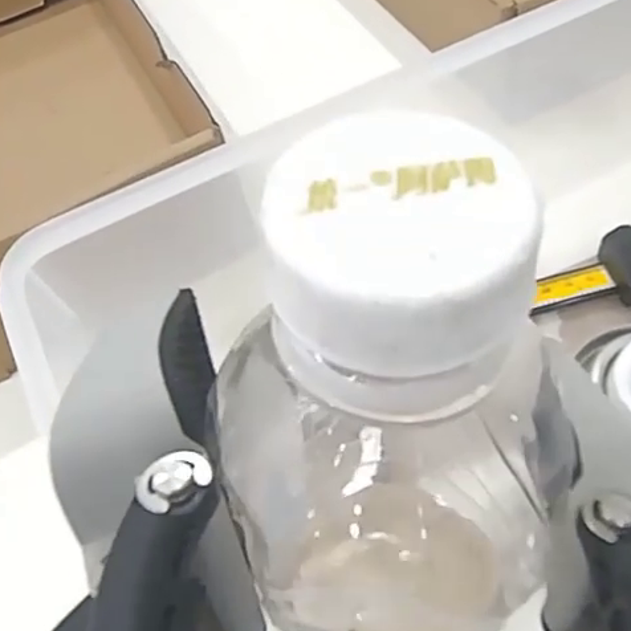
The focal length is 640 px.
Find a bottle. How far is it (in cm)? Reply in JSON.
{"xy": [395, 443], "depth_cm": 9.6}
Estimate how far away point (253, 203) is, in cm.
21.6
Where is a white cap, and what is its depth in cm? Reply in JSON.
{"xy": [402, 224], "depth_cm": 8.0}
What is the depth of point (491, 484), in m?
0.100
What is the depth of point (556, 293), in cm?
26.8
